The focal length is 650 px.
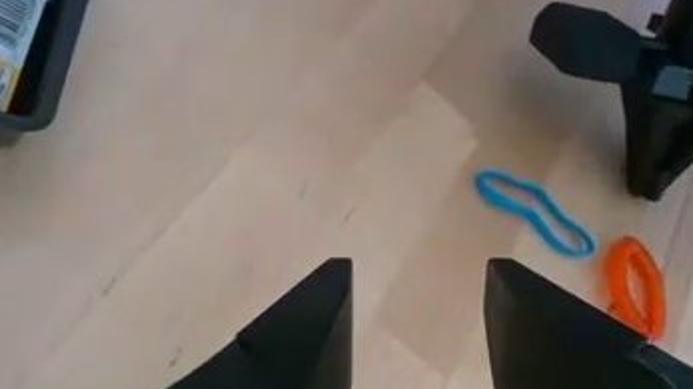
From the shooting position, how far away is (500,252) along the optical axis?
339mm

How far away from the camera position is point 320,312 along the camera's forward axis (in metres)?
0.08

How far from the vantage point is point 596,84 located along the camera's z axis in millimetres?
425

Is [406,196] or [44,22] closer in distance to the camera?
[44,22]

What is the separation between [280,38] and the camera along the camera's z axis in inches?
12.80

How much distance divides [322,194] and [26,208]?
0.12 meters

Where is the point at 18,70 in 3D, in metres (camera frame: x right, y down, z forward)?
(-0.126, -0.048, 0.248)

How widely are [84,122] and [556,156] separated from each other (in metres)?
0.26

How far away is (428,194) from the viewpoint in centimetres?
33.1

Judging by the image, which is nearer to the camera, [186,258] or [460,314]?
[186,258]

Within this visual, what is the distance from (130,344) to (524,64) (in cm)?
28.1

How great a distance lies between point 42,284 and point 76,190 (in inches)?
1.53

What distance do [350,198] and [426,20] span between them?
12.9cm

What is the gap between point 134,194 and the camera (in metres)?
0.27

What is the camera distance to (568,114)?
400 millimetres

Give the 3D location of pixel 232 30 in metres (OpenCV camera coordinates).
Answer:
(-0.056, -0.080, 0.314)

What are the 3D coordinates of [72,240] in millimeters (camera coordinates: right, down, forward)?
(-105, 17, 250)

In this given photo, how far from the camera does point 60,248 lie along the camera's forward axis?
24.7cm

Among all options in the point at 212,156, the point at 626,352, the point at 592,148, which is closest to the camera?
the point at 626,352

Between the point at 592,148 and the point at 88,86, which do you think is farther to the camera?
the point at 592,148

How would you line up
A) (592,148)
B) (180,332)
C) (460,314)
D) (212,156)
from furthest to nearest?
(592,148)
(460,314)
(212,156)
(180,332)

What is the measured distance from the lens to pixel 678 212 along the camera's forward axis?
415mm

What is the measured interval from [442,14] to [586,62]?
0.313 ft
